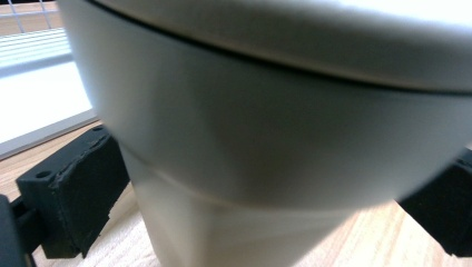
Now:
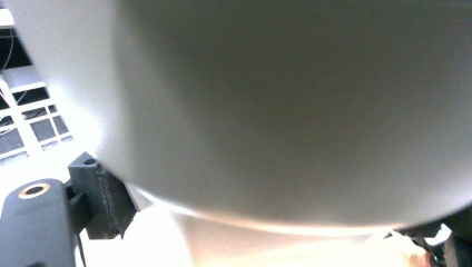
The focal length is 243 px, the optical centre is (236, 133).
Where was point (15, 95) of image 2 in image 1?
out of view
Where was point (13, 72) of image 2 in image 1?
out of view
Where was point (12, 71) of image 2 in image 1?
out of view
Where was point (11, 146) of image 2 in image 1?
out of view
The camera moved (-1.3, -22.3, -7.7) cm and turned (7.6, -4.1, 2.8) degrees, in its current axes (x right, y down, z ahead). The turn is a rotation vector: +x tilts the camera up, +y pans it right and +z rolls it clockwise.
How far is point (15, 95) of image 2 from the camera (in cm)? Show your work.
Same point in image 1: out of view, so can't triangulate
Depth by eye ~ 154.0 cm
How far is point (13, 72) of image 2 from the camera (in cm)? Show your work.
Same point in image 1: out of view, so can't triangulate
Depth by eye ~ 152.5 cm
